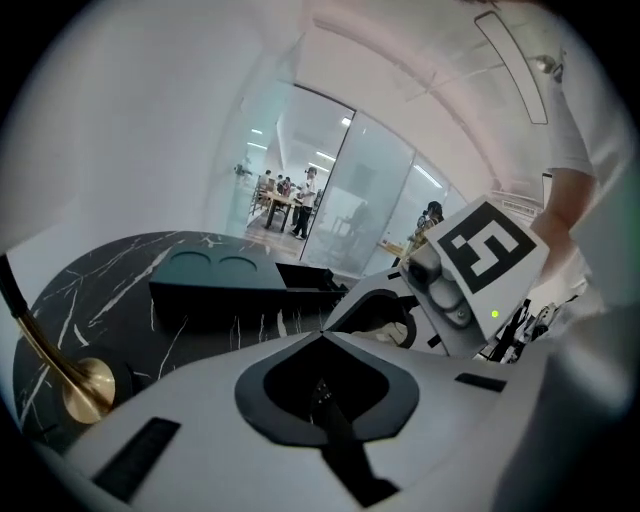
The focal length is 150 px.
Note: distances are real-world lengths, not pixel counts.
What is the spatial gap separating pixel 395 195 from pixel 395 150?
2.243ft

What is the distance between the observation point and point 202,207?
76.5 centimetres

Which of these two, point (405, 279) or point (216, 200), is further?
point (216, 200)

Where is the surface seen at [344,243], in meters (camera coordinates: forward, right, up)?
(2.338, 0.375, 0.223)

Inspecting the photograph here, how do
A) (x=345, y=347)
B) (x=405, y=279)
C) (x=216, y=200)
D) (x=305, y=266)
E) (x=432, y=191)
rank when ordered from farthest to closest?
(x=432, y=191), (x=216, y=200), (x=305, y=266), (x=405, y=279), (x=345, y=347)

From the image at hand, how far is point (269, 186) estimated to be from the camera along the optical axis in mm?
3133

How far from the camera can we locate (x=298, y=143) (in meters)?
2.262

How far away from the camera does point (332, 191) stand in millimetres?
1972

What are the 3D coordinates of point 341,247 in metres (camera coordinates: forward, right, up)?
(2.365, 0.330, 0.161)

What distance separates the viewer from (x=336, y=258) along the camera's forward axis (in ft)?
8.002

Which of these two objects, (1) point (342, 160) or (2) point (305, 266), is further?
(1) point (342, 160)

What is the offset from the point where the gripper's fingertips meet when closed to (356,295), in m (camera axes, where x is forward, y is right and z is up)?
(0.046, 0.030, 0.013)

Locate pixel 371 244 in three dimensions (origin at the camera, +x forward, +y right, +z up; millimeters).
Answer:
(2404, 840, 217)

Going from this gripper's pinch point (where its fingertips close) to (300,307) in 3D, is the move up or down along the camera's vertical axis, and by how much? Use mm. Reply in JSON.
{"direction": "down", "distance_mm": 68}

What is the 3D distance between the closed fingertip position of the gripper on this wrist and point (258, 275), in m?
0.227

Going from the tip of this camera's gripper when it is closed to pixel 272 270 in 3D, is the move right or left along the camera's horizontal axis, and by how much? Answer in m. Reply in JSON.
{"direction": "left", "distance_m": 0.118}

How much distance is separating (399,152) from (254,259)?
8.326ft

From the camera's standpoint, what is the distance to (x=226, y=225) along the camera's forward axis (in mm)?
1176

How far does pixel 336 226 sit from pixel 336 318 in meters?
2.129

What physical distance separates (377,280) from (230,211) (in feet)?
4.538

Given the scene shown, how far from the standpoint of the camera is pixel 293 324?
299 mm

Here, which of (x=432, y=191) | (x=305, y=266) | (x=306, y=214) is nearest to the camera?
(x=305, y=266)

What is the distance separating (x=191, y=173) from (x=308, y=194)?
2584 millimetres

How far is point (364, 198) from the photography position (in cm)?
206.7

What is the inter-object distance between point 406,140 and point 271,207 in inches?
116.67

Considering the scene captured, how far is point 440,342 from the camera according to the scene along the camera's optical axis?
0.083 m

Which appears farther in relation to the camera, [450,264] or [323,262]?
[323,262]
